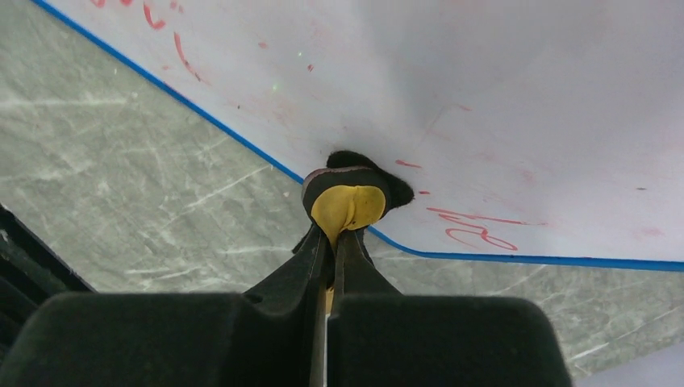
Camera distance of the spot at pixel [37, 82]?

15 centimeters

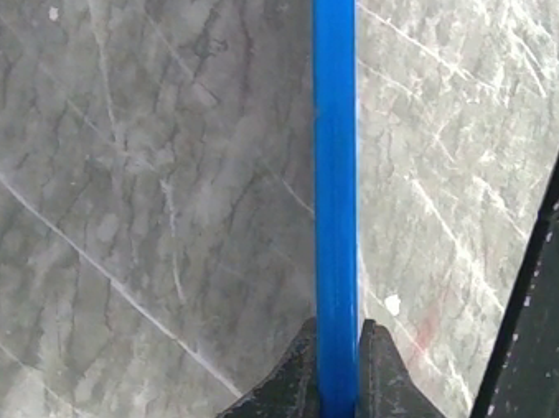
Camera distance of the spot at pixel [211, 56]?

28 centimeters

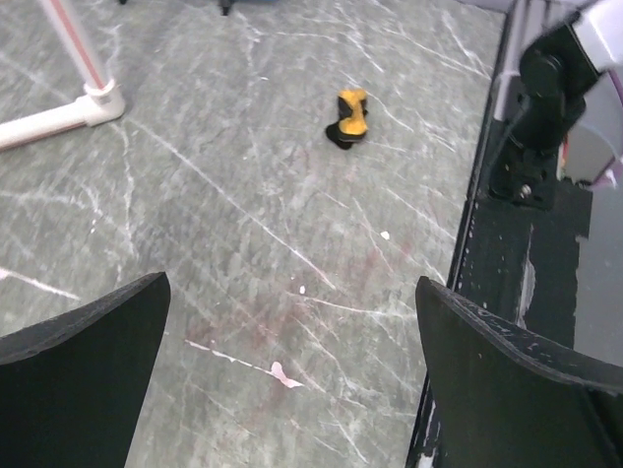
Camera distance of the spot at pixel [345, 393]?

38 centimeters

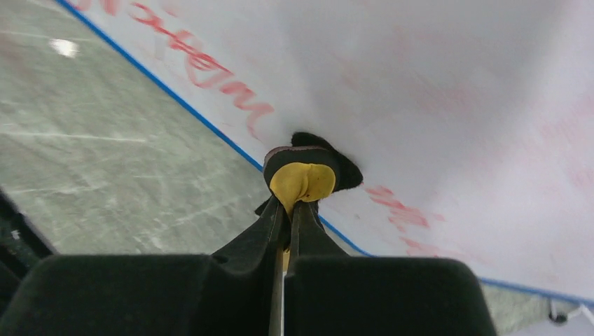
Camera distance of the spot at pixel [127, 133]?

17 centimeters

